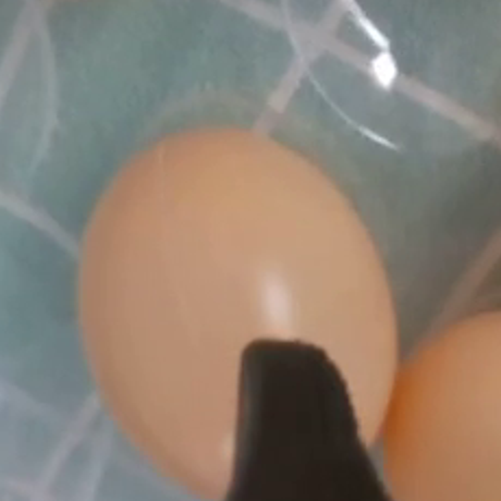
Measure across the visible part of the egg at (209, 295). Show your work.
Real span ≈ 4.1 cm
Edges: (86, 343), (373, 234)
Span in the image = √((373 - 86)² + (343 - 234)²) = 307 px
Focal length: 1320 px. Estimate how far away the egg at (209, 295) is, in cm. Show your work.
Distance from the camera = focal length × real span / span in the image = 1320 × 4.1 / 307 = 17.6 cm
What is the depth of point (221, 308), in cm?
16.3
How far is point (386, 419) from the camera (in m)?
0.177
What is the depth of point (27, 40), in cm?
19.6
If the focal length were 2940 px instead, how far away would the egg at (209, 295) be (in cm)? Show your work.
Distance from the camera = focal length × real span / span in the image = 2940 × 4.1 / 307 = 39.3 cm
